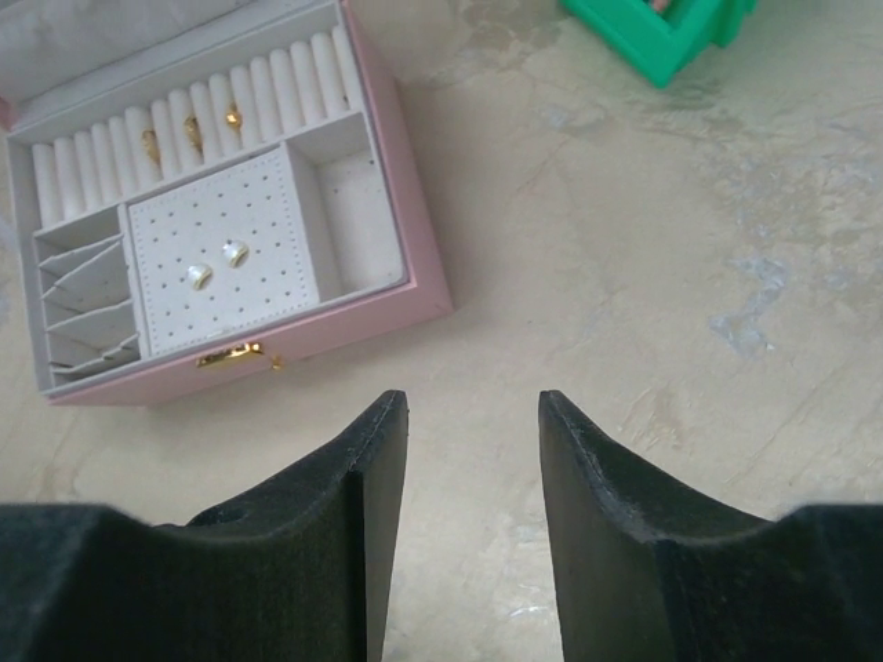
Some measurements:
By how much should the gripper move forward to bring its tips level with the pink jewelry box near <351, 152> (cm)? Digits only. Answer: 23
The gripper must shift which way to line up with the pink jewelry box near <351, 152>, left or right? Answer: left
